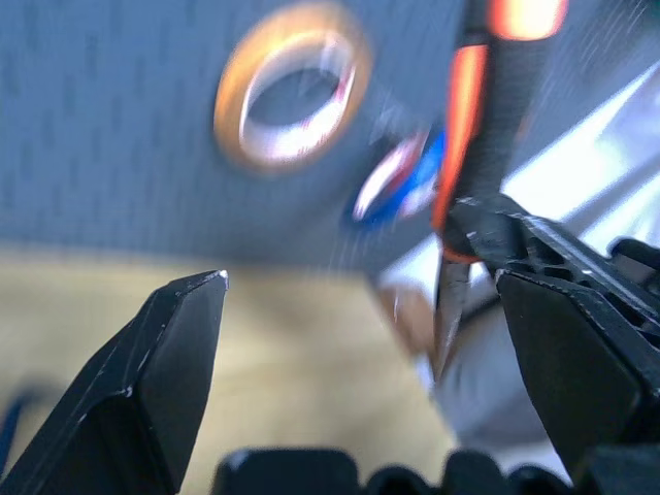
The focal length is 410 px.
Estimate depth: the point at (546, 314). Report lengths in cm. 8.6 cm
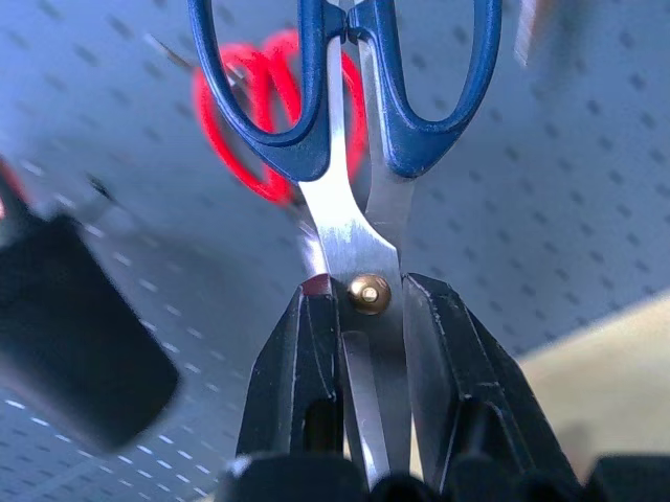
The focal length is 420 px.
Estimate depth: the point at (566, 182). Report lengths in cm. 24.3 cm
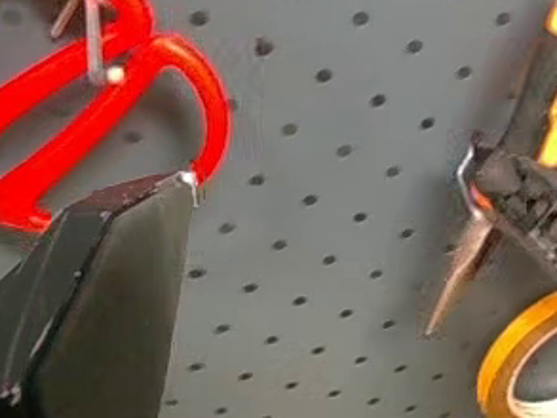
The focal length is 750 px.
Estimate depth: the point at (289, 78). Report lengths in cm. 25.5 cm
